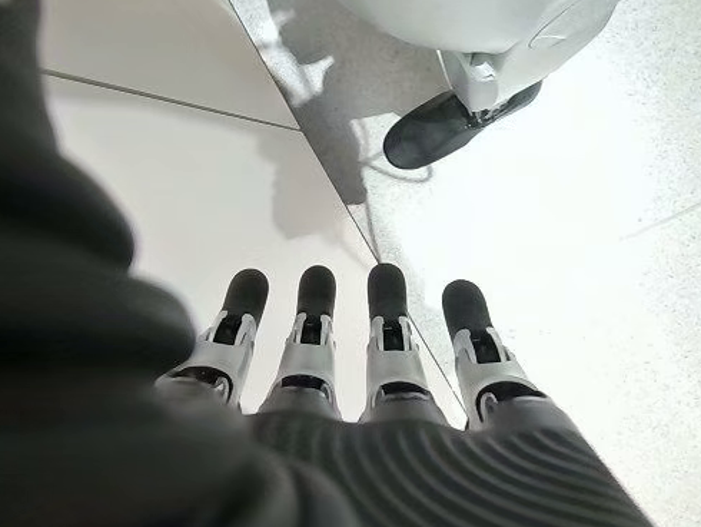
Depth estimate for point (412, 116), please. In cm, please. 57.5 cm
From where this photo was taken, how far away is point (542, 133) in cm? 57.5 cm
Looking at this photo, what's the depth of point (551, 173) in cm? 58.5 cm
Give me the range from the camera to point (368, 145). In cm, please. 62.3 cm
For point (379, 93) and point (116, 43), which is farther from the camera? point (379, 93)
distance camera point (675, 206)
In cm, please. 56.2 cm
